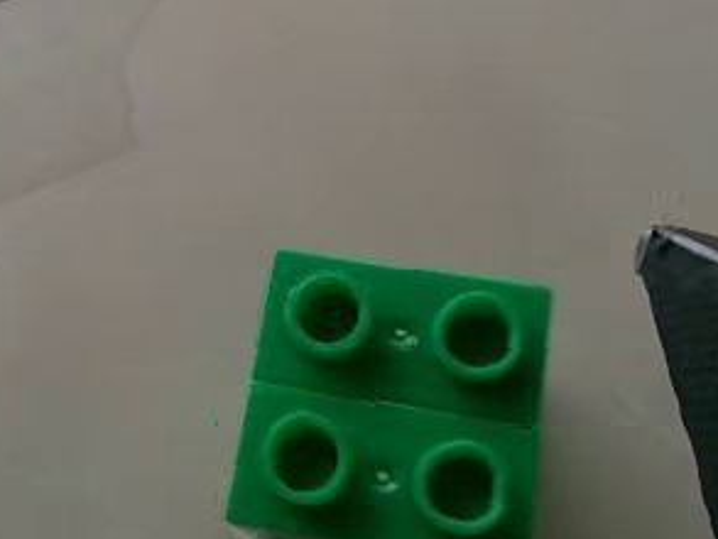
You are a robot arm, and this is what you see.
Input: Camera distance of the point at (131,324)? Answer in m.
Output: It's about 0.134 meters away.
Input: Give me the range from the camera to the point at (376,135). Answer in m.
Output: 0.146 meters from the camera.
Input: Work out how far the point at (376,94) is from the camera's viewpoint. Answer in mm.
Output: Estimated at 149 millimeters.
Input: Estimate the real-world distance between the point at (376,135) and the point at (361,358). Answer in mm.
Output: About 50 millimeters apart.
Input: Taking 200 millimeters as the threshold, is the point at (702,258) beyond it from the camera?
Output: No.
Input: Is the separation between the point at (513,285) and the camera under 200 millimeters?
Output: Yes.
